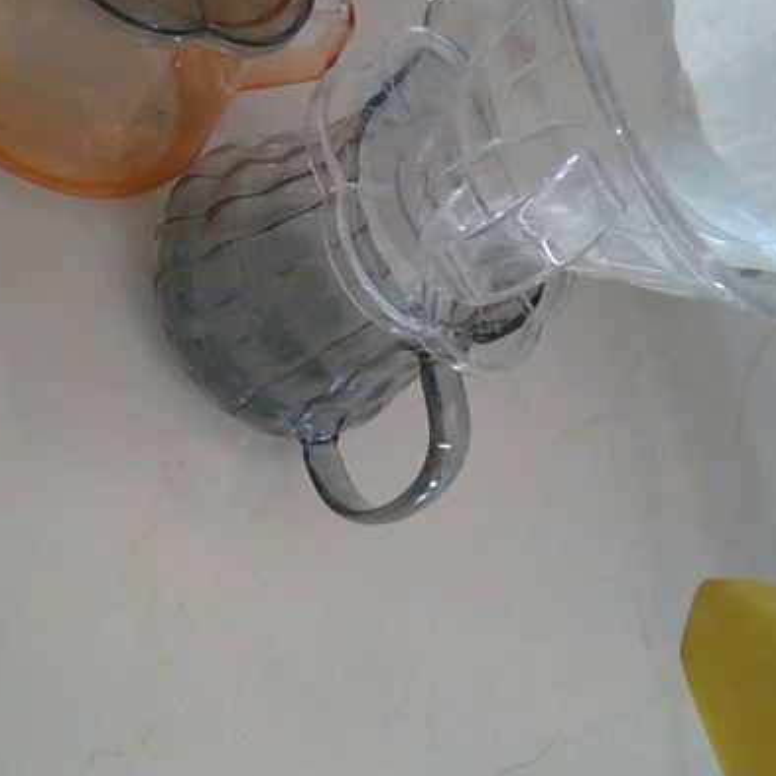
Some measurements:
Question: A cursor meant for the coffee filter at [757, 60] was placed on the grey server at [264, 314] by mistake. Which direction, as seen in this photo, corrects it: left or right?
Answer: Right

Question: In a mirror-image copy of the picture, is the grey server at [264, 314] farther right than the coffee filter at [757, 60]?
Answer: Yes

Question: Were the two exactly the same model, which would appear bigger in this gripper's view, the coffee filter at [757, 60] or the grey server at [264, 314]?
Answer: The coffee filter

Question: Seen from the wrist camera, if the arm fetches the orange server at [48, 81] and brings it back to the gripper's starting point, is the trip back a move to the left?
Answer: No

